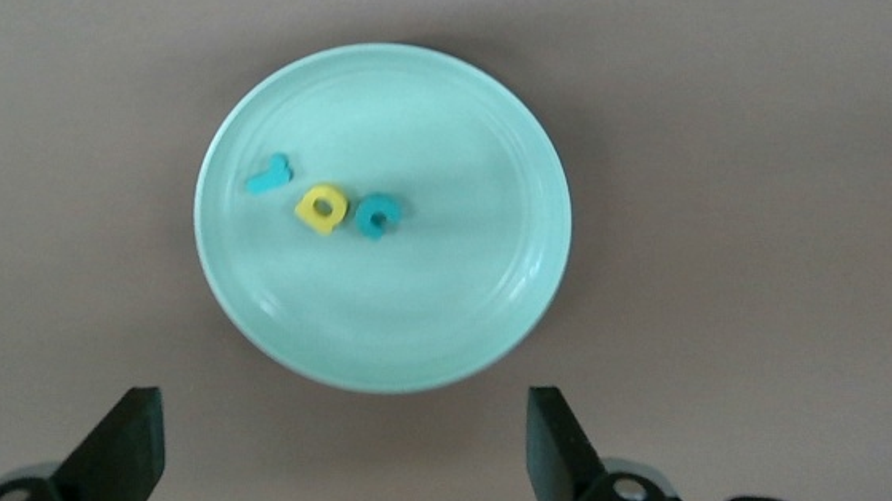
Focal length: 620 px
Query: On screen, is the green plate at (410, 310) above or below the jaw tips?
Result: Above.
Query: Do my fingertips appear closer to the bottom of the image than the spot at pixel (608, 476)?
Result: No.
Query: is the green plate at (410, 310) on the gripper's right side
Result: yes
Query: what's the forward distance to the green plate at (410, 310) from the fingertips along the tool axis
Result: 18.7 cm.
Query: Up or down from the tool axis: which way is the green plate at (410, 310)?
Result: Down.
